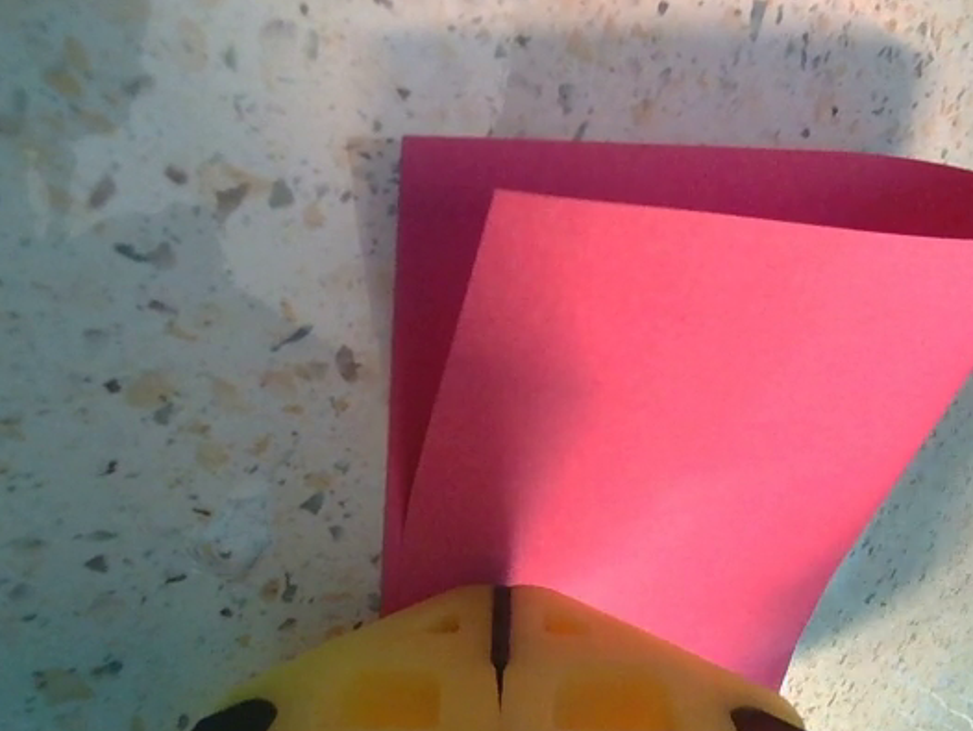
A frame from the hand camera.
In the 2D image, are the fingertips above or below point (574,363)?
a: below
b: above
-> a
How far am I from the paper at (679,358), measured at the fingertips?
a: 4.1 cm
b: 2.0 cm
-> a
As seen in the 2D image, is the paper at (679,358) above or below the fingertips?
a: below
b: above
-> b
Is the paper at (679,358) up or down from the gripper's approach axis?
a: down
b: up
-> b
